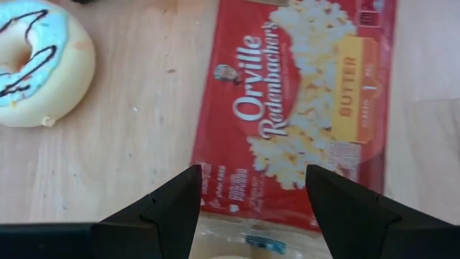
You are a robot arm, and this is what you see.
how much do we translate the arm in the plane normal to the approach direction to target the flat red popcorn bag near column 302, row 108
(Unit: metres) right: 0.029 and up: 0.023
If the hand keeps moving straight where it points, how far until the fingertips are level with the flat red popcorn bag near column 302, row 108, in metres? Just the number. 0.031
